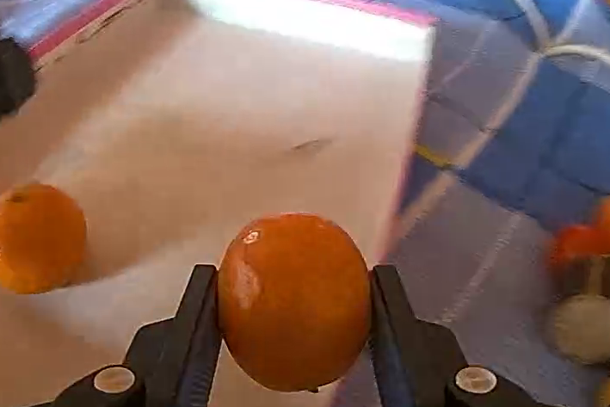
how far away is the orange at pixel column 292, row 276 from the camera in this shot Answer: 4 inches
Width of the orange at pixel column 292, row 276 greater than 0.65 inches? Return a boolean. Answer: True
